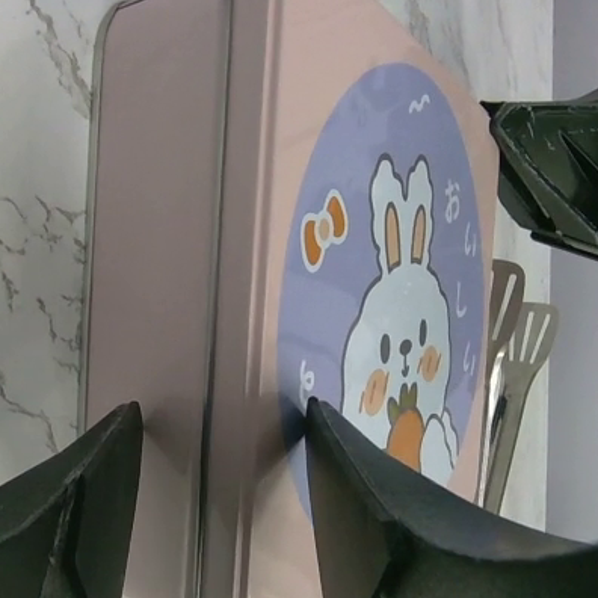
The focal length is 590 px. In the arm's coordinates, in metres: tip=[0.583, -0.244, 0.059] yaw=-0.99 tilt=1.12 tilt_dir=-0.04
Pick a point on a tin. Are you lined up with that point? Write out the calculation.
Tin: pixel (172, 275)
Where the gripper would land, going straight down: (219, 411)
Offset right in the picture: about -0.009 m
Offset up in the picture: about 0.034 m
Picture right, in the arm's axes = (cos(yaw), sin(yaw)) = (cos(-0.99), sin(-0.99)) = (0.549, -0.836)
Picture up, in the arm's axes = (-sin(yaw), cos(yaw)) = (0.836, 0.549)
Move = offset right * picture right + offset up * picture up = -0.009 * (0.549, -0.836) + 0.034 * (0.836, 0.549) = (0.023, 0.026) m
Goal = tip + move = (0.583, -0.244) + (0.023, 0.026) = (0.606, -0.218) m
Distance to move = sqrt(0.023^2 + 0.026^2) = 0.035 m
Lined up (within 0.02 m)? 0.035 >= 0.02, so no
